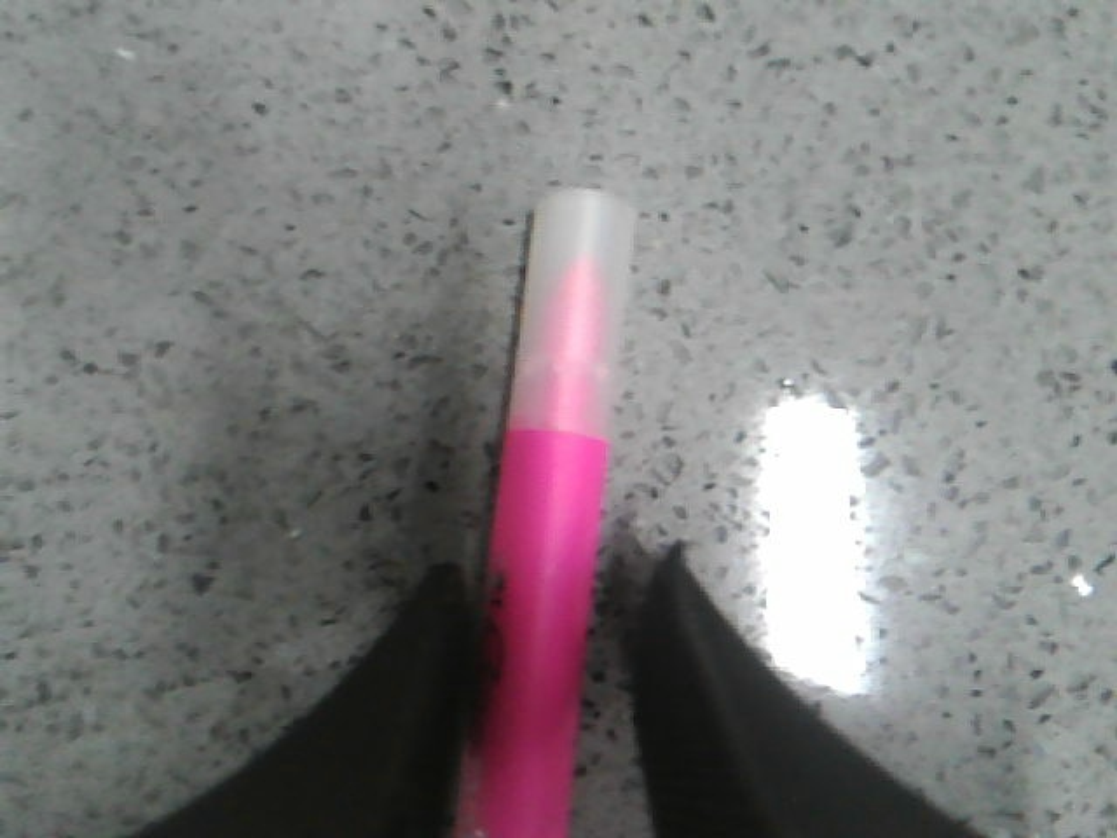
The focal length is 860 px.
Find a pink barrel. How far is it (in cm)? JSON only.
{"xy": [545, 648], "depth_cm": 10.9}
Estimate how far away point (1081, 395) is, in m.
0.12
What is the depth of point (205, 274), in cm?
13.4
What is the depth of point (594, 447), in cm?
11.6
